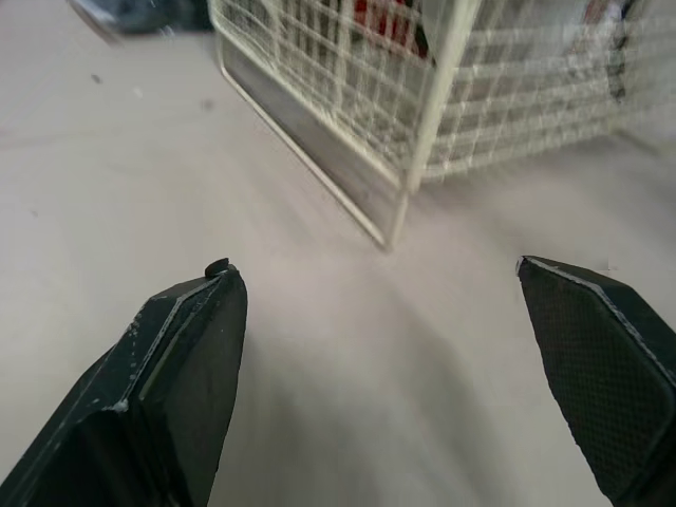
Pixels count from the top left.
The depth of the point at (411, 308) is 0.152 m.
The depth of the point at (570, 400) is 0.079 m.
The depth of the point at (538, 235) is 0.194 m.
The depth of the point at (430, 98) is 0.141 m.
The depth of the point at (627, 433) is 0.063 m.
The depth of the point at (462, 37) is 0.125 m.
